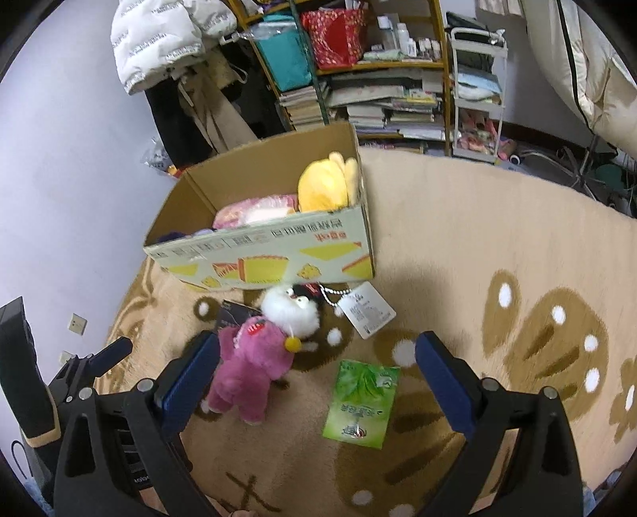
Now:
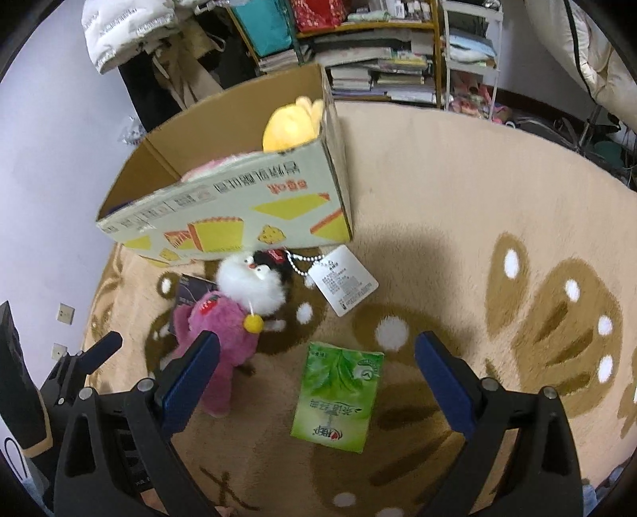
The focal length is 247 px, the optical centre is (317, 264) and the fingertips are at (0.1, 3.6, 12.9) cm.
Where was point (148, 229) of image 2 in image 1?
[198, 259]
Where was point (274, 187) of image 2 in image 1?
[320, 236]
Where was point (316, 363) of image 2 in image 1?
[347, 375]
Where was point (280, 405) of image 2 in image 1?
[311, 413]
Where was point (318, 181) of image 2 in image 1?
[354, 233]
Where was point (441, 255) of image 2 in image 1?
[446, 289]
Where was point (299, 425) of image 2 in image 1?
[330, 426]
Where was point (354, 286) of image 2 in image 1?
[376, 315]
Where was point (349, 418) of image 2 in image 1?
[372, 419]
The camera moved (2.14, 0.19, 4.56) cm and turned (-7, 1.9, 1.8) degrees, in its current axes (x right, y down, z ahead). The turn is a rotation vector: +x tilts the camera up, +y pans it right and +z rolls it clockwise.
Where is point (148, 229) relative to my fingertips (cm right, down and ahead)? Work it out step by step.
In image 1: (198, 259)
Lens distortion: too large to triangulate
Depth by eye ≈ 18.3 cm
Right of the camera ≈ -15.3 cm
Down from the camera ≈ -3.2 cm
From the fingertips = (right, down, depth) - fingertips = (-15.3, -3.2, 18.3) - (0.1, 3.6, 12.9) = (-15.4, -6.8, 5.4) cm
If I closed now, would that point be between the fingertips? no
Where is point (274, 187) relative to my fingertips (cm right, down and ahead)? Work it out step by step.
In image 1: (320, 236)
Lens distortion: small
Without the rotation = (320, 236) rotated by (7, -1.9, -1.8) degrees = (310, 205)
Disparity in x = 310 - 274 = 36 px
Pixels from centre = 310 - 317 = -7 px
Depth = (focal length × move right - pixels from centre × move ahead) / disparity = (247 × 2.14 - (-7) × 4.56) / 36 = (528.58 - (-31.92)) / 36 = 560.5 / 36 = 15.6 cm
Right of the camera ≈ -2.8 cm
Down from the camera ≈ -5.1 cm
From the fingertips = (right, down, depth) - fingertips = (-2.8, -5.1, 15.6) - (0.1, 3.6, 12.9) = (-2.9, -8.7, 2.7) cm
If I closed now, would that point be between the fingertips? no
